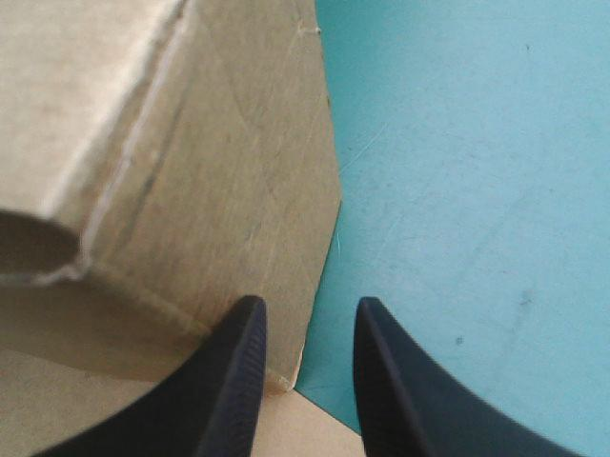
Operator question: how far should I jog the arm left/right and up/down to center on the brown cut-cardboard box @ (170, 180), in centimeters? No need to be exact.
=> Left: 2 cm and up: 5 cm.
